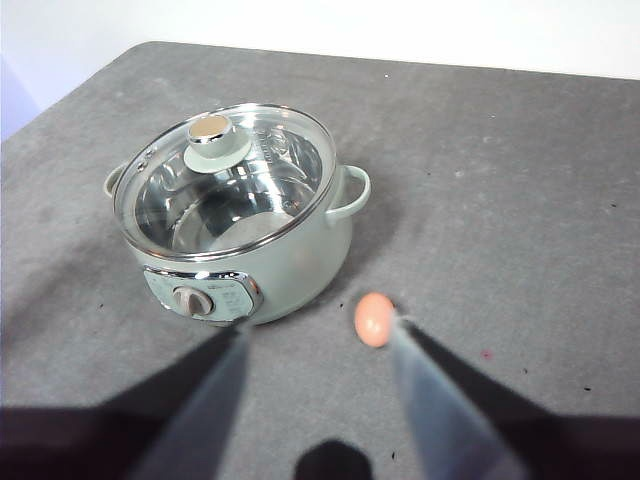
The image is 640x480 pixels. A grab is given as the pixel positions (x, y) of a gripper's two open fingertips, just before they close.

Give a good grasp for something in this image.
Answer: [[348, 319], [398, 331]]

